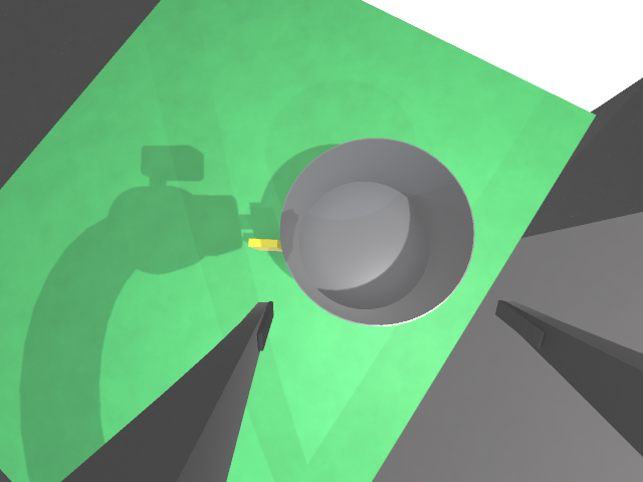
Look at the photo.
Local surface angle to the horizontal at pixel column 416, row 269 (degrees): 0 deg
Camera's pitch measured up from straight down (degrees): 10 deg
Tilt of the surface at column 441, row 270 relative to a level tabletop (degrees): 90 deg
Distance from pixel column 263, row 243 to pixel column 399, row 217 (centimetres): 25.4cm
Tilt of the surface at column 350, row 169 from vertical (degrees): 0 deg
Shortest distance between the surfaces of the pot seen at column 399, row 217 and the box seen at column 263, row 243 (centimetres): 2.5cm
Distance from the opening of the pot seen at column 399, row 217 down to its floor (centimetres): 14.8cm
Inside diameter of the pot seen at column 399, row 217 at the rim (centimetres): 24.2cm
